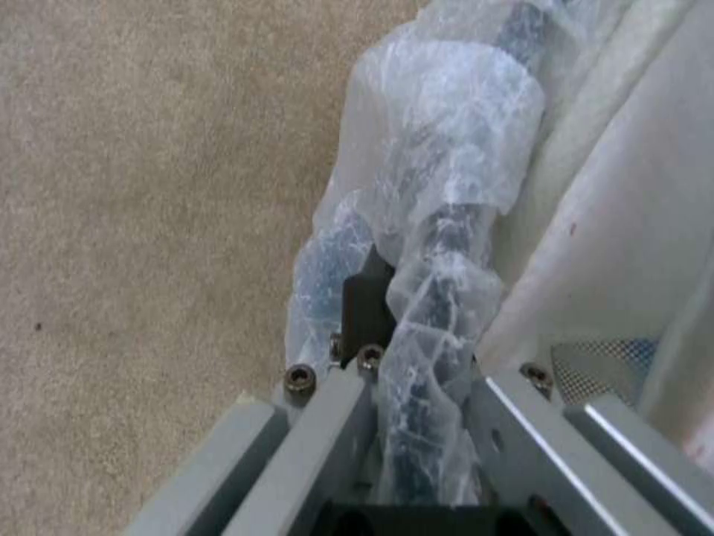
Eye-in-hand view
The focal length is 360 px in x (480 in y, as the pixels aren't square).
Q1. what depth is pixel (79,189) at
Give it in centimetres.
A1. 33.8 cm

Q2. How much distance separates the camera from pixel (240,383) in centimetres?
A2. 33.7 cm

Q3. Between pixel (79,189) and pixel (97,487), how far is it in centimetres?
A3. 20.3 cm

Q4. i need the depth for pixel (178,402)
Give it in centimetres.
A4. 32.7 cm

